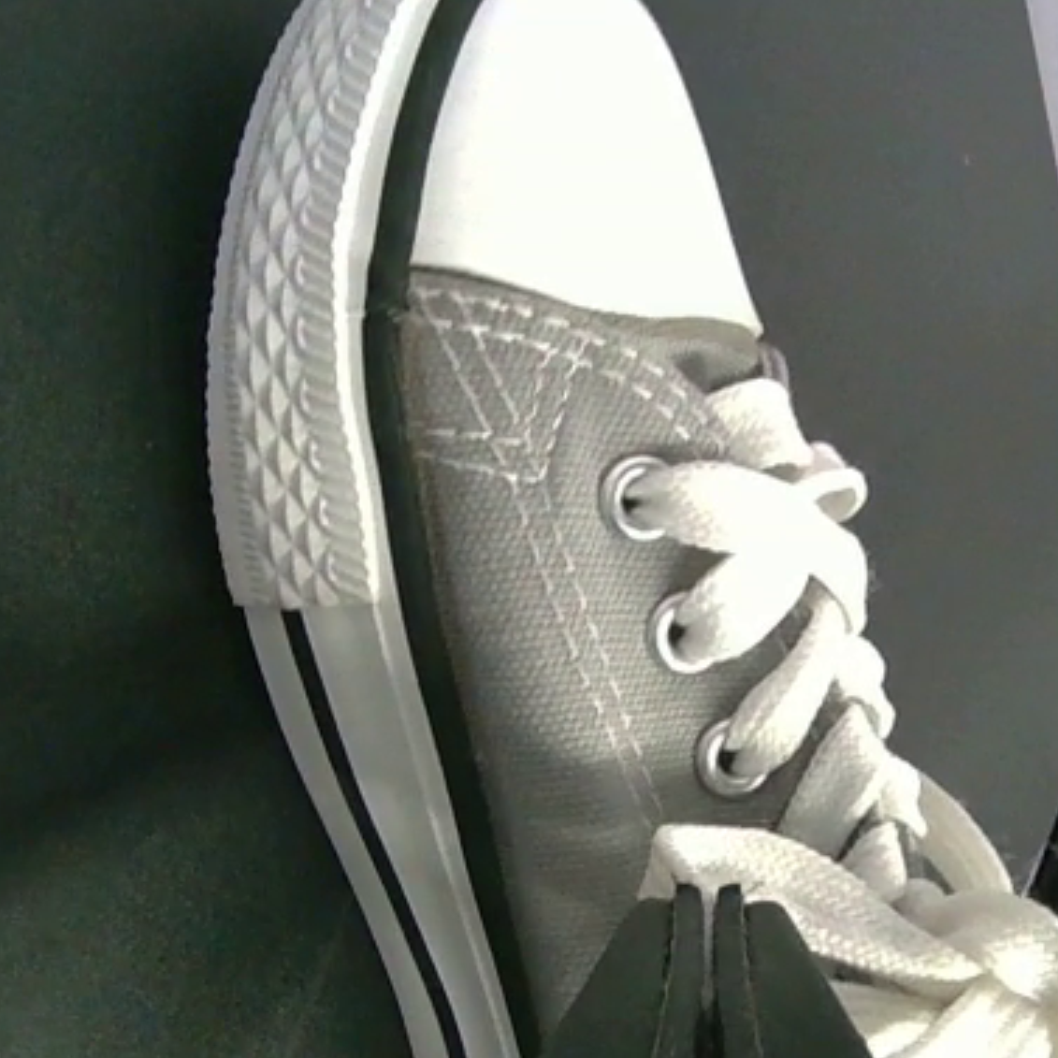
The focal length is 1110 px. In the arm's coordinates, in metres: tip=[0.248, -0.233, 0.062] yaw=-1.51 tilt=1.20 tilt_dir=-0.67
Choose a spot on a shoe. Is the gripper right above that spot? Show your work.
Shoe: pixel (548, 576)
Where the gripper would land: (262, 950)
Offset right in the picture ≈ -0.001 m
Offset up in the picture ≈ 0.038 m
Picture right, in the arm's axes = (cos(yaw), sin(yaw)) = (cos(-1.51), sin(-1.51)) = (0.061, -0.998)
Picture up, in the arm's axes = (-sin(yaw), cos(yaw)) = (0.998, 0.061)
Move = offset right × picture right + offset up × picture up = -0.001 × (0.061, -0.998) + 0.038 × (0.998, 0.061) = (0.038, 0.003) m
Target = tip + move = (0.248, -0.233) + (0.038, 0.003) = (0.286, -0.230) m
Length of the move = √(0.038² + 0.003²) = 0.038 m
Lined up (within 0.02 m)? 0.038 ≥ 0.02, so no
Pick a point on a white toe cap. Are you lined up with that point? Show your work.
White toe cap: pixel (568, 189)
Where the gripper would land: (262, 950)
Offset right in the picture ≈ -0.005 m (as if seen from straight overhead; perspective puts the point's pixel right of the landing spot)
Offset up in the picture ≈ 0.083 m
Picture right, in the arm's axes = (cos(yaw), sin(yaw)) = (cos(-1.51), sin(-1.51)) = (0.061, -0.998)
Picture up, in the arm's axes = (-sin(yaw), cos(yaw)) = (0.998, 0.061)
Move = offset right × picture right + offset up × picture up = -0.005 × (0.061, -0.998) + 0.083 × (0.998, 0.061) = (0.083, 0.010) m
Target = tip + move = (0.248, -0.233) + (0.083, 0.010) = (0.331, -0.223) m
Length of the move = √(0.083² + 0.010²) = 0.084 m
Lined up (within 0.02 m)? 0.084 ≥ 0.02, so no
